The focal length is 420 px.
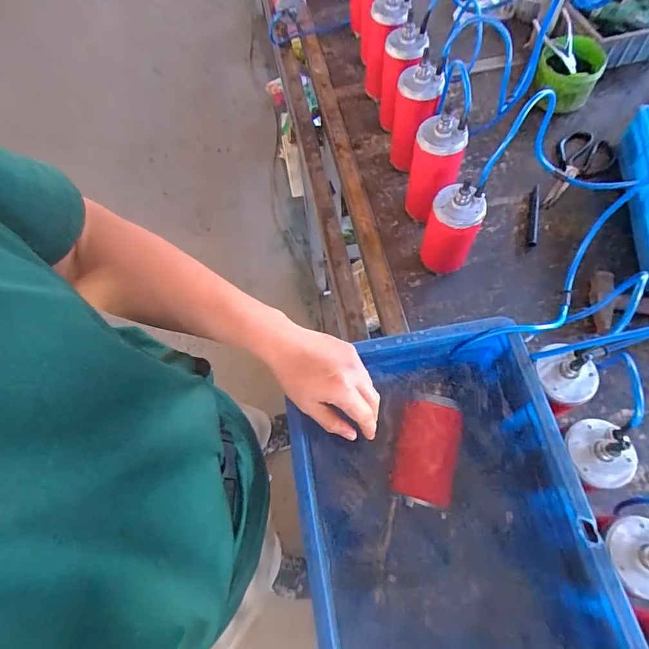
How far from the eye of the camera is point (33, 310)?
0.248 m

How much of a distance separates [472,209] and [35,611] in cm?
61.5

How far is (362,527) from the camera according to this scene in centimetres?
49.9

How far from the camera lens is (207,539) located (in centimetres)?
36.0

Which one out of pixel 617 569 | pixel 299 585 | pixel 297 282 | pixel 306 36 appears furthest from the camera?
pixel 297 282

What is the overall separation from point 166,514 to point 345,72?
37.83 inches

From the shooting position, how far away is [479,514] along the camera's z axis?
51.9 cm

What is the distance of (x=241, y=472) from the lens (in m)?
0.466

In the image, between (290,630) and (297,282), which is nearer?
(290,630)

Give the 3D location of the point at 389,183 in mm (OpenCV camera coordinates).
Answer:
(124, -271, 813)

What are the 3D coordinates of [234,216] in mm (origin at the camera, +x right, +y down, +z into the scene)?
(-379, -454, 1776)

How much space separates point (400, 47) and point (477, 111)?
23.8 cm

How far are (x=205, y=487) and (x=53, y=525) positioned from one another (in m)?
0.165

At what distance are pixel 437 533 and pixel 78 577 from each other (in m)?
0.383

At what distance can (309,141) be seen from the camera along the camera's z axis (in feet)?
2.853

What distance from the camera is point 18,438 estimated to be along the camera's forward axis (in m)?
0.216

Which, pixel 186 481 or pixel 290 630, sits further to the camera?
pixel 290 630

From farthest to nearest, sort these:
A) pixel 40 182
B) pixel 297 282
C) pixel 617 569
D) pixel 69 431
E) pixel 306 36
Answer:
pixel 297 282 → pixel 306 36 → pixel 617 569 → pixel 40 182 → pixel 69 431

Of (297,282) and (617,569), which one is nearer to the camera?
(617,569)

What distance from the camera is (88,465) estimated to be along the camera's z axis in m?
0.252

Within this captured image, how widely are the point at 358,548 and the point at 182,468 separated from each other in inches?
9.98

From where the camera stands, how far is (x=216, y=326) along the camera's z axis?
440mm

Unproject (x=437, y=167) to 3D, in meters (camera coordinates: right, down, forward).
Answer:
(0.169, -0.235, 0.635)
